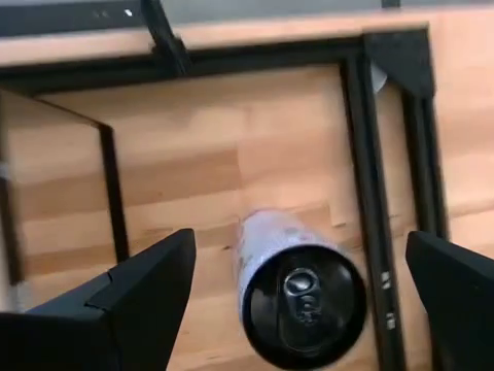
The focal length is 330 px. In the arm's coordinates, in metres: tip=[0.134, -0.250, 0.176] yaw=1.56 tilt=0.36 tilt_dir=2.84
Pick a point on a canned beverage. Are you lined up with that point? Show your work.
Canned beverage: at (300, 281)
Spot straight below the gripper: (267, 202)
Error right in the image ≈ 0.002 m
Error up in the image ≈ -0.023 m
Image right, in the arm's axes = (cos(yaw), sin(yaw)) = (cos(1.56), sin(1.56)) = (0.011, 1.000)
Image up, in the arm's axes = (-sin(yaw), cos(yaw)) = (-1.000, 0.011)
Move = error right * image right + error up * image up = 0.002 * (0.011, 1.000) + (-0.023) * (-1.000, 0.011) = (0.023, 0.002) m
New position = tip + move = (0.134, -0.250) + (0.023, 0.002) = (0.157, -0.248) m
Distance to move = sqrt(0.023^2 + 0.002^2) = 0.023 m
Lined up (within 0.02 m)? 0.023 >= 0.02, so no
